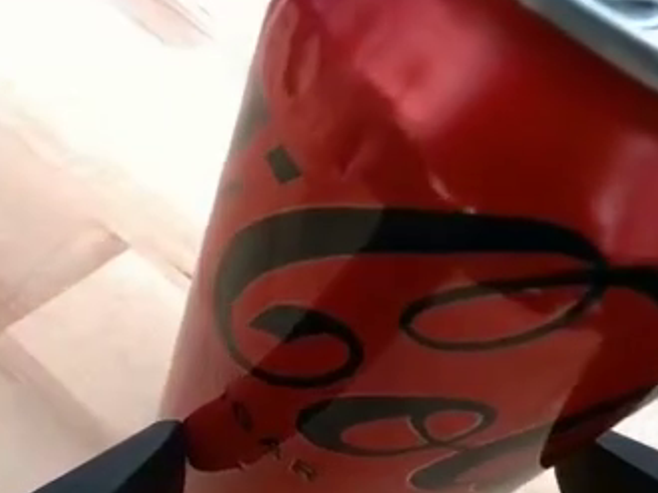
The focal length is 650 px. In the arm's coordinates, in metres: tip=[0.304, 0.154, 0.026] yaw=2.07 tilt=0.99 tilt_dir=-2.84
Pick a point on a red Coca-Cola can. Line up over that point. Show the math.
Red Coca-Cola can: pixel (551, 150)
Where the gripper would land: (378, 442)
Error right in the picture ~ -0.011 m, after correcting for the viewing angle (in raw pixels, the point is right of the landing spot)
Error up in the picture ~ -0.006 m, after correcting for the viewing angle (in raw pixels, the point is above the landing spot)
Picture right, in the arm's axes = (cos(yaw), sin(yaw)) = (cos(2.07), sin(2.07)) = (-0.479, 0.878)
Picture up, in the arm's axes = (-sin(yaw), cos(yaw)) = (-0.878, -0.479)
Move = error right * picture right + error up * picture up = -0.011 * (-0.479, 0.878) + (-0.006) * (-0.878, -0.479) = (0.011, -0.007) m
Target = tip + move = (0.304, 0.154) + (0.011, -0.007) = (0.315, 0.147) m
Length of the move = sqrt(0.011**2 + (-0.007)**2) = 0.013 m
Lined up before the move (within 0.02 m)? 0.013 < 0.02, so yes
